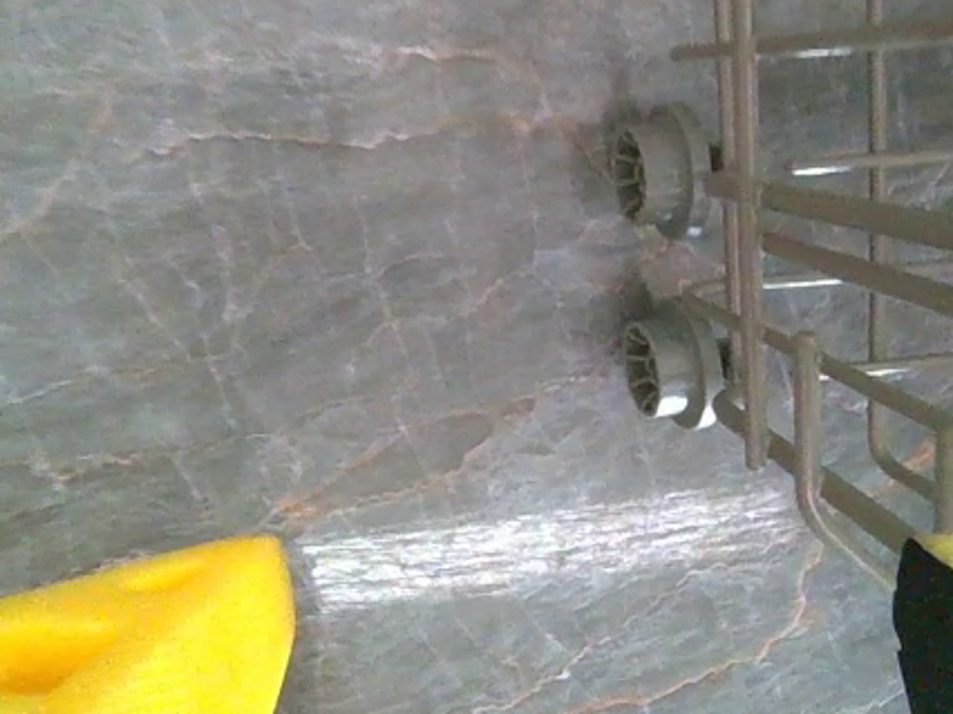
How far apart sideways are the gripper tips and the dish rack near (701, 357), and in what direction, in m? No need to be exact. Relative to the jaws, the side-to-side position of the dish rack near (701, 357) is 0.03 meters to the right.
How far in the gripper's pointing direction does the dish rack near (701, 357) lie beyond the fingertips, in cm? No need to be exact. Looking down the gripper's axis, the fingertips are behind the dish rack near (701, 357) by 12 centimeters.
